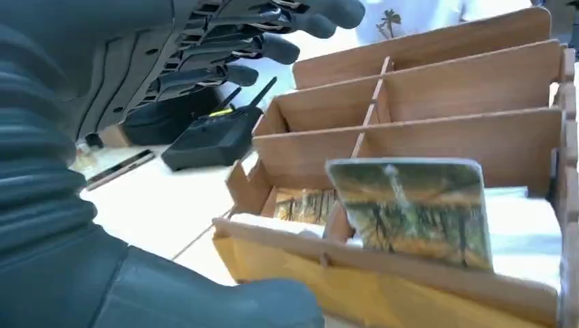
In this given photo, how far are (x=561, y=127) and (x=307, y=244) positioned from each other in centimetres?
13.9

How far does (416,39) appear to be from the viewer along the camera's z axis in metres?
0.218

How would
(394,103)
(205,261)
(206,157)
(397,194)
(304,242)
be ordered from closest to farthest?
(397,194), (304,242), (394,103), (205,261), (206,157)

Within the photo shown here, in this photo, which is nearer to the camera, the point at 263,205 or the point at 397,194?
the point at 397,194

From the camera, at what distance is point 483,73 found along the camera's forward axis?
186mm

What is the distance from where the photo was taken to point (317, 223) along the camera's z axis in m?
0.224

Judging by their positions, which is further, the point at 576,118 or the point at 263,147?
the point at 263,147

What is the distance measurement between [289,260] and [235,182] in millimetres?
85

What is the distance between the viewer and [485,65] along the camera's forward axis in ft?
0.603

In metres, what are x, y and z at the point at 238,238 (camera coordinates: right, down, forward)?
(-0.035, 0.052, 0.209)

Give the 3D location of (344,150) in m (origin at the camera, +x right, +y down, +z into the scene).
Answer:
(0.040, -0.010, 0.211)

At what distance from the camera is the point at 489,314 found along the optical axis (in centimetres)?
12.0

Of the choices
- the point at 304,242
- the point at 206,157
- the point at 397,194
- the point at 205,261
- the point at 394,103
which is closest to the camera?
the point at 397,194

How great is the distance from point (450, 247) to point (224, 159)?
0.407 meters

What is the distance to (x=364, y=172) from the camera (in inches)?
4.42

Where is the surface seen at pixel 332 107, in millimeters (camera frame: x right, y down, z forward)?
(37, -49, 251)

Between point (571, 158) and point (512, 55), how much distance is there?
82 mm

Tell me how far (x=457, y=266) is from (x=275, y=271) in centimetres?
11.7

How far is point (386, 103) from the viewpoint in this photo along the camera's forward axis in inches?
8.73

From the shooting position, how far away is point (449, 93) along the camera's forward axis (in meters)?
0.201

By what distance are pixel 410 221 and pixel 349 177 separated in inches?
1.19

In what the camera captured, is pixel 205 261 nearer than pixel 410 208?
No

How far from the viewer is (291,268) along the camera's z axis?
18.9cm
